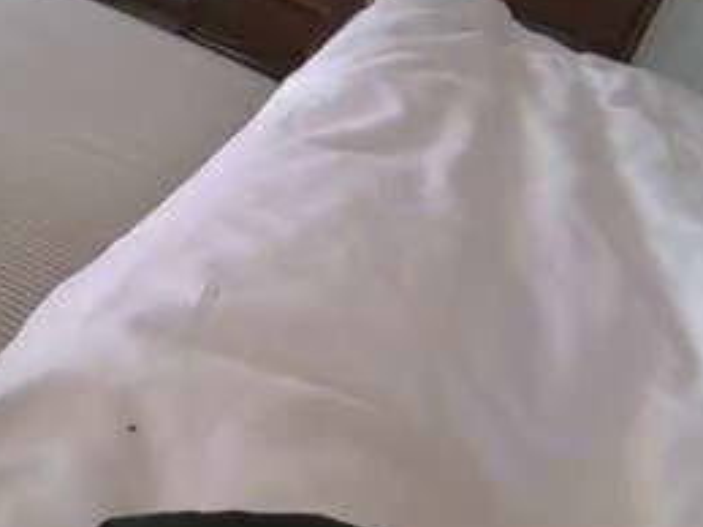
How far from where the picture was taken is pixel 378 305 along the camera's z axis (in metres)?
0.391

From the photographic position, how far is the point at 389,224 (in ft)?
1.514

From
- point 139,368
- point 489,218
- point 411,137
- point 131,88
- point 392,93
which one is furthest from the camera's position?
point 131,88

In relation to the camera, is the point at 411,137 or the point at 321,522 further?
the point at 411,137

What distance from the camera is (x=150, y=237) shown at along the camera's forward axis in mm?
401

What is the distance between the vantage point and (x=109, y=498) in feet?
0.718

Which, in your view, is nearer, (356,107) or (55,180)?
(356,107)

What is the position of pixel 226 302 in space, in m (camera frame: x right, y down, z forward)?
(-0.040, 0.013, 0.338)

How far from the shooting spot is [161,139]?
3.288ft

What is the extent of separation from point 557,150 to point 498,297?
35.2 cm

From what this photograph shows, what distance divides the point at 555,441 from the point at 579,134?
545 mm

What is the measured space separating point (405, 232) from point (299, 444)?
0.201 m

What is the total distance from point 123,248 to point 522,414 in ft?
0.529

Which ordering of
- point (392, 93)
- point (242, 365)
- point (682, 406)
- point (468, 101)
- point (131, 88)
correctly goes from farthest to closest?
point (131, 88) → point (468, 101) → point (392, 93) → point (682, 406) → point (242, 365)

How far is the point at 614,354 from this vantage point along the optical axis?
19.08 inches

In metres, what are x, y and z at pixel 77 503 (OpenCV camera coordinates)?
(-0.056, 0.049, 0.214)

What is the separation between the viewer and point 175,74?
1.204 m

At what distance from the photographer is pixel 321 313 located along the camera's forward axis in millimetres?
363

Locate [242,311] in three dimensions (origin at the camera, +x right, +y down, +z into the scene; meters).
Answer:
(-0.035, 0.015, 0.339)

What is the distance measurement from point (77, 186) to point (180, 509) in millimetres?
644

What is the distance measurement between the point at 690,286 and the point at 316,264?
11.78 inches

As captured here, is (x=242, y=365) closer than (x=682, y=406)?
Yes

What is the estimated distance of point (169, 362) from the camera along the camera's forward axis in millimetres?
284
